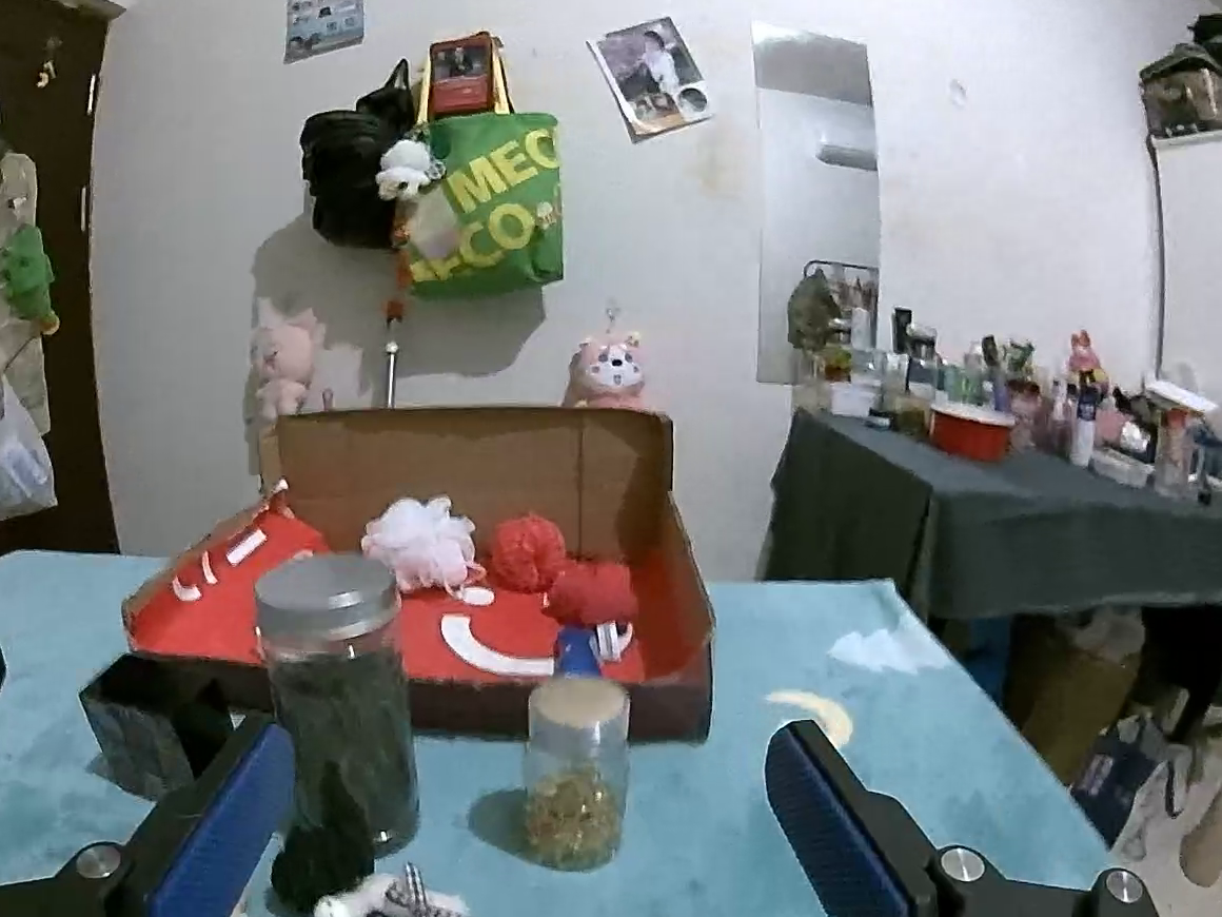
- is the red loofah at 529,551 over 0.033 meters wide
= Yep.
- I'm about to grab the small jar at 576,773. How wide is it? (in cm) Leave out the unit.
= 4.2
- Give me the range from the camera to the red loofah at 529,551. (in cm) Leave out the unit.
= 51.0
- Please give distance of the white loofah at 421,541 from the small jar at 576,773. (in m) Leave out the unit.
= 0.296
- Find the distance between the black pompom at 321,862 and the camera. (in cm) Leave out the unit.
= 22.6
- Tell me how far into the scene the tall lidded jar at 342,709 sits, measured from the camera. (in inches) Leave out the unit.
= 9.3
